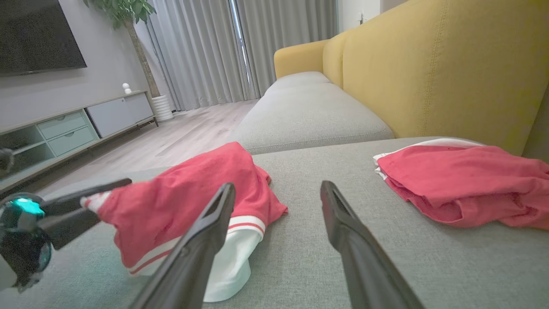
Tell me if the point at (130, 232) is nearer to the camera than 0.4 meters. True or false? true
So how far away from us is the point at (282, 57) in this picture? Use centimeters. approx. 257.6 centimeters
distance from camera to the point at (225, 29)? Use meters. approx. 3.262 meters
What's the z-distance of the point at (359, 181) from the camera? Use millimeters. approx. 313 millimeters
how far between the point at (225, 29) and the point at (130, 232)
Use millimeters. approx. 3879 millimeters
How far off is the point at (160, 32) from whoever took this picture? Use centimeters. approx. 334.7 centimeters
